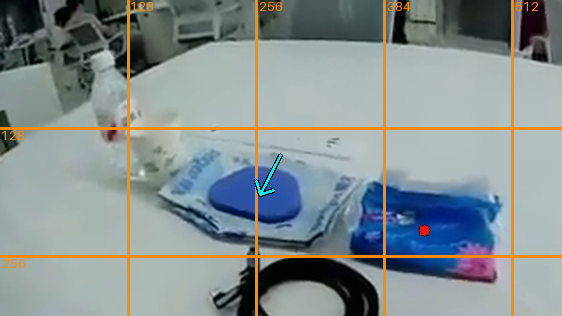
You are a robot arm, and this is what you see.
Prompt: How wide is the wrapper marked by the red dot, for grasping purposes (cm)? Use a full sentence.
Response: The real width of the wrapper marked by the red dot is roughly 7.9 cm.

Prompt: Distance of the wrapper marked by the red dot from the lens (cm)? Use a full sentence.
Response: The distance between the camera and the wrapper marked by the red dot comes out to 30.4 cm.

